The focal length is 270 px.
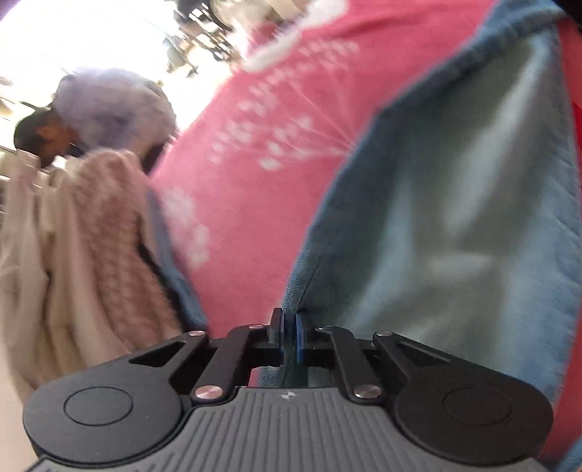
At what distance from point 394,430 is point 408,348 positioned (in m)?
0.038

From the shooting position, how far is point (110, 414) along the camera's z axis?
4.0 cm

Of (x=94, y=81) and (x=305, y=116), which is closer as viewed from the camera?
(x=305, y=116)

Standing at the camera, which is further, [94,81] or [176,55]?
[176,55]

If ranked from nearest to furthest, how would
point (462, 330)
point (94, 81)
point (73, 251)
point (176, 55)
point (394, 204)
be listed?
point (462, 330)
point (394, 204)
point (73, 251)
point (94, 81)
point (176, 55)

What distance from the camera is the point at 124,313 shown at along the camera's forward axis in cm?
20.2

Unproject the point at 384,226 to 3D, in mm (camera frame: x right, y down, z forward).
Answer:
(55, -14, 152)

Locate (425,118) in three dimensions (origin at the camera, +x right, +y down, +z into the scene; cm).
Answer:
(9.2, -8.8, 15.2)

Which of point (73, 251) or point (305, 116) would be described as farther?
point (305, 116)

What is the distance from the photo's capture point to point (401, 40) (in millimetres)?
207

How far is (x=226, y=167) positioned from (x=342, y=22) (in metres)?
0.248

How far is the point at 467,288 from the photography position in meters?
0.119

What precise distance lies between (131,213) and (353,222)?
22.8cm

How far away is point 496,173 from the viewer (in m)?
0.118

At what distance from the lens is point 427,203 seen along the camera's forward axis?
14.2 centimetres

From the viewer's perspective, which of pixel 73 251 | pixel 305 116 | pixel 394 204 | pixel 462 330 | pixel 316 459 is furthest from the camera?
pixel 305 116

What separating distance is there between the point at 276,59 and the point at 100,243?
12.27 inches

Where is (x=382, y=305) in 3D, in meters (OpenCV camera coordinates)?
(0.051, 0.031, 0.142)

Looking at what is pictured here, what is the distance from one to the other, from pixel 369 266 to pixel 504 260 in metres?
0.078

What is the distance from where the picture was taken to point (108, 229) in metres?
0.226

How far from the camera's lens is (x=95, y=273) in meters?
0.200

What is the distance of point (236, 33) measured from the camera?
115.9cm
